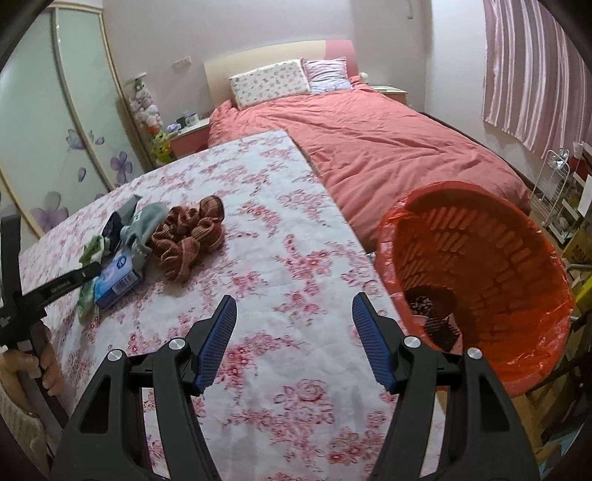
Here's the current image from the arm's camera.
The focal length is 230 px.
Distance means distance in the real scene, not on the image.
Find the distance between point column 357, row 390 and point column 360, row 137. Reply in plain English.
The distance is about 106.8 centimetres.

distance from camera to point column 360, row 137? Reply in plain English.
About 97.3 centimetres from the camera.

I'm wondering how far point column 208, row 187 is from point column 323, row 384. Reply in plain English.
Estimated: 29.8 centimetres.

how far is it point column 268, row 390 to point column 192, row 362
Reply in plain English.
Roughly 8.7 centimetres.

